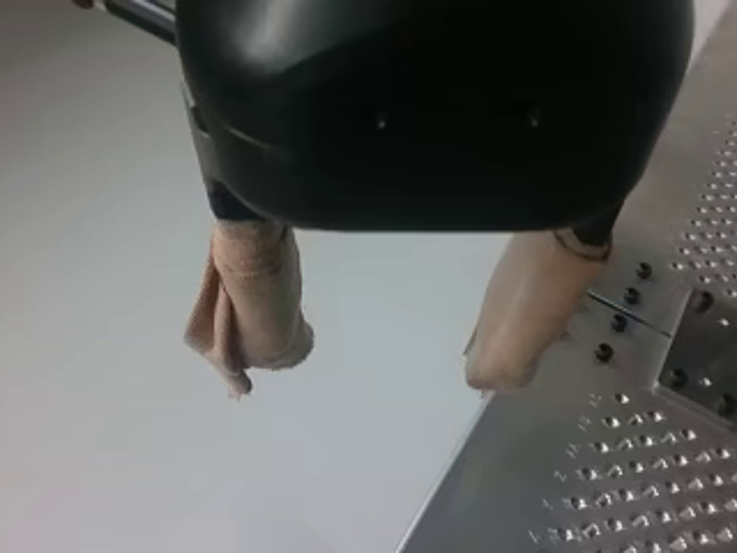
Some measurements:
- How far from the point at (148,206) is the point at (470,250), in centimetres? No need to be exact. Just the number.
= 22
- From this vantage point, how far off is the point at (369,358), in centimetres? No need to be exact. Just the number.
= 40
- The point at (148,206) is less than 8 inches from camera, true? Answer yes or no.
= No
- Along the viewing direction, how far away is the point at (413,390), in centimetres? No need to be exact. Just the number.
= 39
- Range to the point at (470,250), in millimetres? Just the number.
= 480
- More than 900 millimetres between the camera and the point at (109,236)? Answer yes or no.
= No
